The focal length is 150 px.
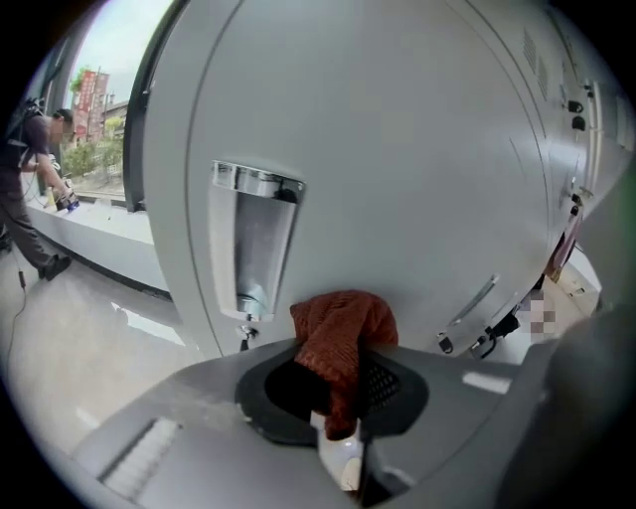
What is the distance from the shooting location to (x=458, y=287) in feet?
0.394

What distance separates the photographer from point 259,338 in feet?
0.400

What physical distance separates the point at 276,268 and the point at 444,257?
117mm

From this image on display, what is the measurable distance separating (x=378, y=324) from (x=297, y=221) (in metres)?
0.089

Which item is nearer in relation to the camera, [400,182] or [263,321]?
[400,182]

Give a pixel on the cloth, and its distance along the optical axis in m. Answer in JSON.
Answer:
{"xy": [343, 322], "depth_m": 0.086}

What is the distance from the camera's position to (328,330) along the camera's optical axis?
0.080 metres

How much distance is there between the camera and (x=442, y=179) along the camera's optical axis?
0.200 feet

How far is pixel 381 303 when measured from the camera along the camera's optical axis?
10.4 centimetres

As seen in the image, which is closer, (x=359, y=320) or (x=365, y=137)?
(x=365, y=137)

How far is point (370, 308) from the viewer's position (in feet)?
0.327

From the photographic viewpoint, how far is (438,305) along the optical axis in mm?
131

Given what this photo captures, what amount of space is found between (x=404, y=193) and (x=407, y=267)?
2.00 inches

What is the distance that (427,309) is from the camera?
0.430ft

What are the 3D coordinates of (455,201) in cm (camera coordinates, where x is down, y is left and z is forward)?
(-3.4, -8.0, 6.9)

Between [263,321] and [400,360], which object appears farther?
[263,321]

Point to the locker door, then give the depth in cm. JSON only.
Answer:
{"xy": [397, 168], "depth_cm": 5.7}

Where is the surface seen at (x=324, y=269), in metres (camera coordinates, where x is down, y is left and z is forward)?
(0.007, -0.002, 0.085)

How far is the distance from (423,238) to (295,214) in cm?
7.6
